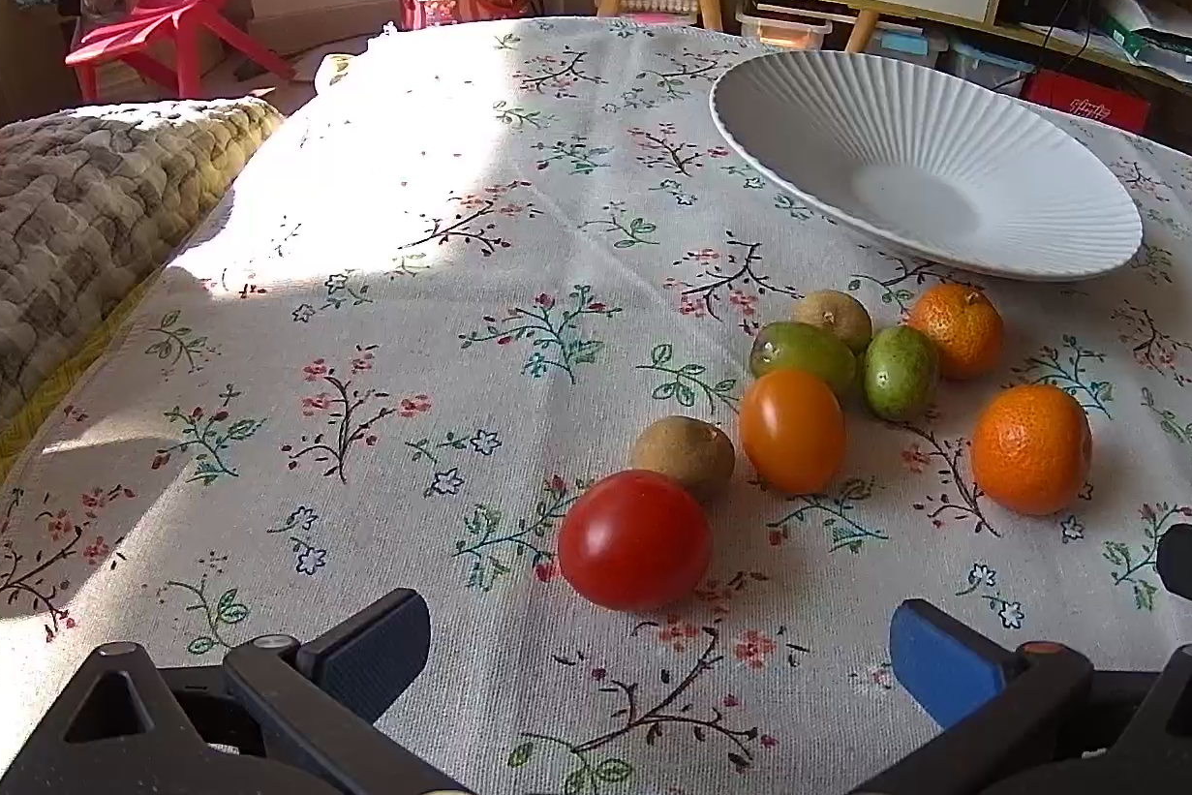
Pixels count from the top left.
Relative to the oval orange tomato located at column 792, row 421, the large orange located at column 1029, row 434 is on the right in the image.
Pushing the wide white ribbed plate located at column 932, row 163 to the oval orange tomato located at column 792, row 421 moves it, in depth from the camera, closer
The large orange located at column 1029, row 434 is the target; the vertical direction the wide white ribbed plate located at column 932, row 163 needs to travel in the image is down.
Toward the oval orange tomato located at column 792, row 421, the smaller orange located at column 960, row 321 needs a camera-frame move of 0.068 m to the left, 0.036 m down and 0.034 m back.
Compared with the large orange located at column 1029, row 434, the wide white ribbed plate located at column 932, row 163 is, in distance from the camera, farther.
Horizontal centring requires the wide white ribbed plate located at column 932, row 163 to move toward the left.
